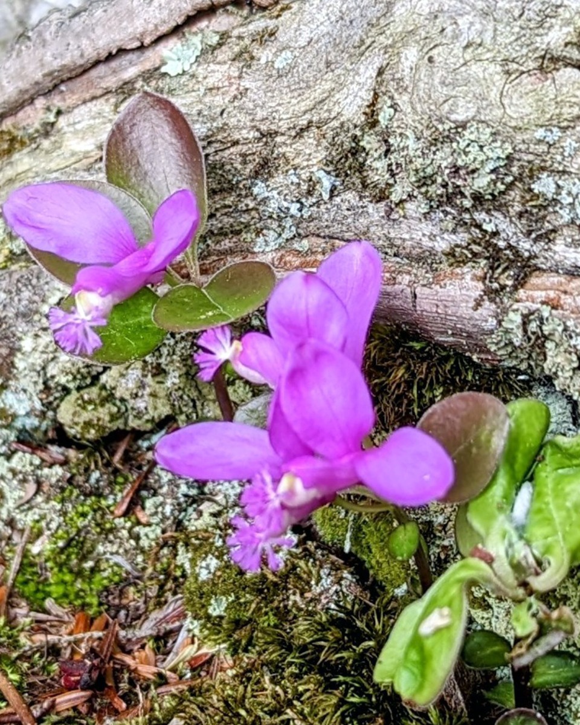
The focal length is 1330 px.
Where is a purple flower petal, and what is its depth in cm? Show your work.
Location: (217, 452)
Edges: (155, 450), (275, 453)
Size in the image = sqrt((275 - 155)**2 + (453 - 450)**2) = 120 px
Actual size ~ 1.4 cm
Depth = focal length * actual size / size in the image = 1330 * 1.4 / 120 = 15.5 cm
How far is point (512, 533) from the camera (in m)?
0.156
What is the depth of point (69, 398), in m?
0.204
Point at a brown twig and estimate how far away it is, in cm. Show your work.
Location: (132, 490)
Edges: (113, 518), (153, 460)
Size in the image = sqrt((153 - 113)**2 + (518 - 460)**2) = 70 px
Actual size ~ 1.1 cm
Depth = focal length * actual size / size in the image = 1330 * 1.1 / 70 = 20.9 cm
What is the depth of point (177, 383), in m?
0.205
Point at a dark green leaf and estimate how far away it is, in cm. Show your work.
Location: (155, 153)
Edges: (127, 106), (200, 232)
Size in the image = sqrt((200 - 127)**2 + (232 - 106)**2) = 146 px
Actual size ~ 2.0 cm
Depth = focal length * actual size / size in the image = 1330 * 2.0 / 146 = 18.2 cm
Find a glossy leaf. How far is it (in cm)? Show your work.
Location: (429, 635)
Edges: (399, 693), (472, 558)
Size in the image = sqrt((472 - 399)**2 + (693 - 558)**2) = 153 px
Actual size ~ 1.7 cm
Depth = focal length * actual size / size in the image = 1330 * 1.7 / 153 = 14.8 cm
